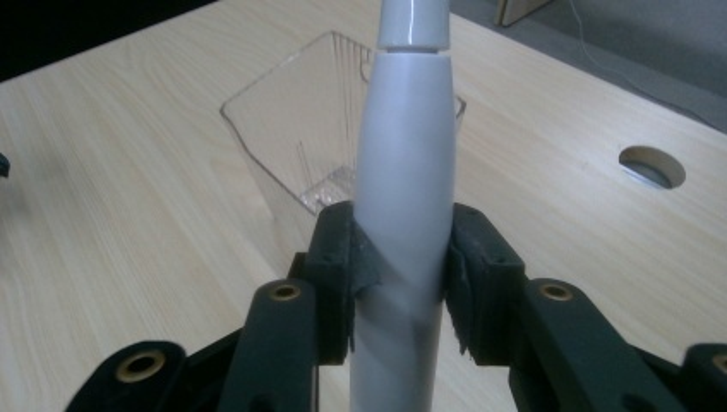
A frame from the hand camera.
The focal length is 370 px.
i need the depth for the toothbrush near 403,198
a) 12 cm b) 18 cm c) 8 cm
-> c
i need the depth for the surface at 155,284
a) 26 cm b) 95 cm c) 50 cm d) 182 cm
-> a
i need the depth for the surface at 23,234
a) 29 cm b) 19 cm
-> a
